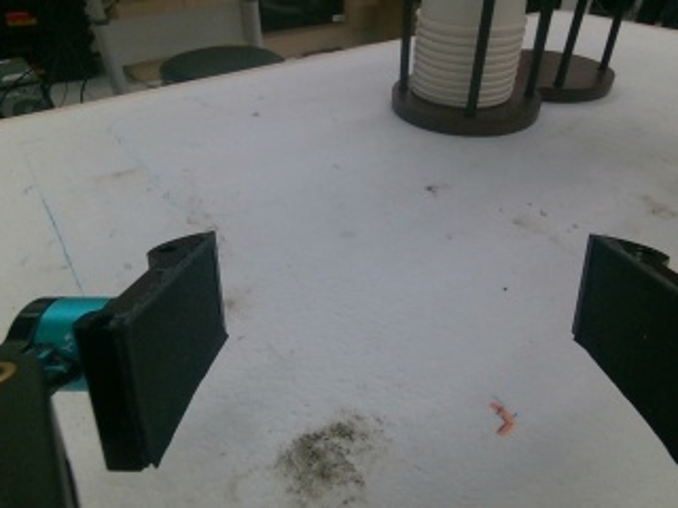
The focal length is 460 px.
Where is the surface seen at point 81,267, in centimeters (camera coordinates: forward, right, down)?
(20.2, -11.0, 0.6)

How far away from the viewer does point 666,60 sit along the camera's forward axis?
0.434 meters

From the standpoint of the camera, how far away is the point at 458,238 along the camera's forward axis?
0.696 feet

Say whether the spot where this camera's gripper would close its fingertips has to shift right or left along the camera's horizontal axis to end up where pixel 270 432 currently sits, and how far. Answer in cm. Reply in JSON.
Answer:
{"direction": "left", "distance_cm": 3.5}

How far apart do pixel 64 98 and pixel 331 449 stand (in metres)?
2.229

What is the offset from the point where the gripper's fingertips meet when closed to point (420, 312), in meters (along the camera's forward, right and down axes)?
(0.063, 0.017, 0.015)

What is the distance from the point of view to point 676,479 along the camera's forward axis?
0.122m

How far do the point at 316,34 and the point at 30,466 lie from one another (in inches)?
102.25

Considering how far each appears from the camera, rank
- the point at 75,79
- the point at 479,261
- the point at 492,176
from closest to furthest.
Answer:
the point at 479,261, the point at 492,176, the point at 75,79

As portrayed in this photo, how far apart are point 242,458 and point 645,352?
0.106 metres

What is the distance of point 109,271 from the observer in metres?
0.199

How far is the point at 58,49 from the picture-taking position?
2.045 metres

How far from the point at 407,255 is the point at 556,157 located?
0.139 meters

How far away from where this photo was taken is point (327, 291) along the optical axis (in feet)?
0.613

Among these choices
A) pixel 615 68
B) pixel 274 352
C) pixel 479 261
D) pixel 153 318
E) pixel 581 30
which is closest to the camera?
pixel 153 318

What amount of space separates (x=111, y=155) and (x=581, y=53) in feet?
1.460

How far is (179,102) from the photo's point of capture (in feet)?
1.172

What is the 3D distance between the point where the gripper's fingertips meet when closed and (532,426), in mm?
67

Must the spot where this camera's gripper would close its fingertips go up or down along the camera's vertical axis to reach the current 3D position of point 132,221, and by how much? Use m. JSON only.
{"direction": "up", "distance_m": 0.024}

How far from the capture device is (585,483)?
0.123 metres

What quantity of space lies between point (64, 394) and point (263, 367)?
6.1 cm

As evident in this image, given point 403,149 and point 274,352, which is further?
point 403,149

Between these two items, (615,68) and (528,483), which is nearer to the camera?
(528,483)

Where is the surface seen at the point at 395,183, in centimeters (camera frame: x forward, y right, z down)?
(25.4, 3.1, -3.9)

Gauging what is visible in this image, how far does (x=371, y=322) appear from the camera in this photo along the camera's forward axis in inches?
6.78

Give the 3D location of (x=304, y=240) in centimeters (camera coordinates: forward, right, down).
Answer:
(21.4, -1.6, -0.6)

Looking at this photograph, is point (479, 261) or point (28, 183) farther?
point (28, 183)
